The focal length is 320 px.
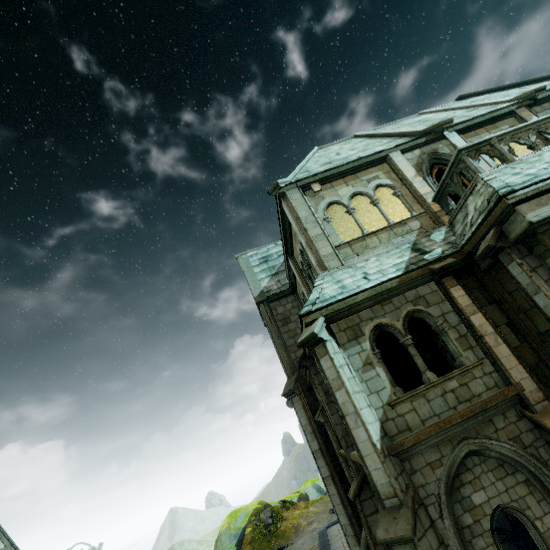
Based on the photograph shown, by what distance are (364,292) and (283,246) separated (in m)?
7.51

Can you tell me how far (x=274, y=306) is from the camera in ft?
64.6

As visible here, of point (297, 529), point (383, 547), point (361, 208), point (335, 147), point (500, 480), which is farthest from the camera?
point (297, 529)

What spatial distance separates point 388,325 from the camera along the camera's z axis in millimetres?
8296

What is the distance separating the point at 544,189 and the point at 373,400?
6.12 meters

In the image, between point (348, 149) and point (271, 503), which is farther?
point (271, 503)

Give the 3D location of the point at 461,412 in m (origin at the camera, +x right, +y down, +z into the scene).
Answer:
(4.23, 3.09, 6.90)

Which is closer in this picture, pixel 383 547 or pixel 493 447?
pixel 493 447

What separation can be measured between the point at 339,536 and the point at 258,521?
10859 mm

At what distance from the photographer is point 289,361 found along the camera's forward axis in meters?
17.8

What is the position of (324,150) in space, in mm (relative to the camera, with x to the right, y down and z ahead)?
(2858, -6980, 18007)

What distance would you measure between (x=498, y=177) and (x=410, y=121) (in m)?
12.0

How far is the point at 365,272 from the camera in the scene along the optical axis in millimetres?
9439

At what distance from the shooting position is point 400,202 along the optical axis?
11.7m

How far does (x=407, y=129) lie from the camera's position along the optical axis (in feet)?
48.8

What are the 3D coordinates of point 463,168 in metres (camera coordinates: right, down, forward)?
(5.73, -3.20, 9.41)

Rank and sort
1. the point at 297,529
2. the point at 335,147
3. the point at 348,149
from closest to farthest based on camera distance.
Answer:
1. the point at 348,149
2. the point at 335,147
3. the point at 297,529

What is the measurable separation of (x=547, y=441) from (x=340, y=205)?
29.0 feet

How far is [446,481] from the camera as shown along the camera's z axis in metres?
6.60

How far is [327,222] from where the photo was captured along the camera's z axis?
11.4 metres

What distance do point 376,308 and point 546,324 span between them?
3.91 m

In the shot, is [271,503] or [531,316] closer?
[531,316]

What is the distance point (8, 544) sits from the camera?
26717 millimetres
